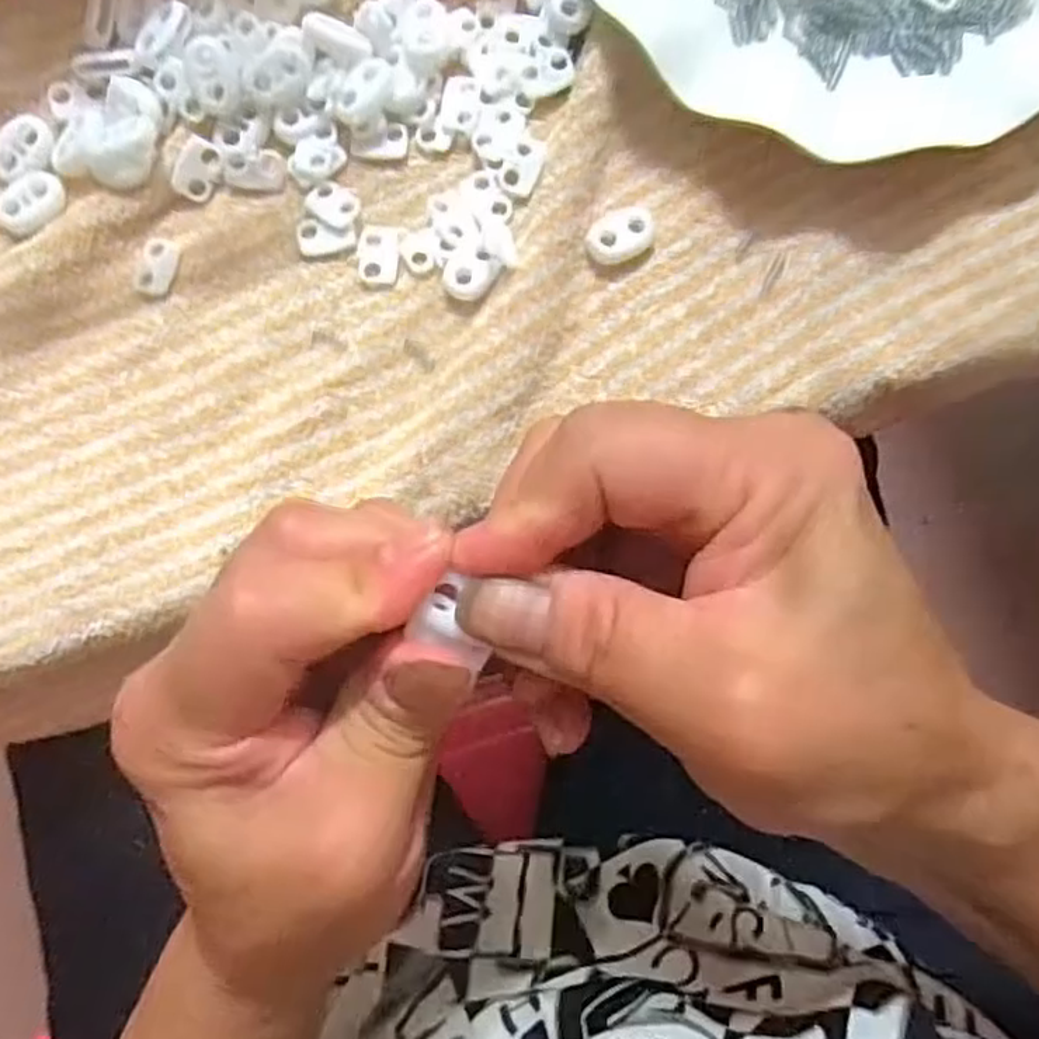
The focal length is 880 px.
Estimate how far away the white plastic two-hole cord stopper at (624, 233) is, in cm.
28.3
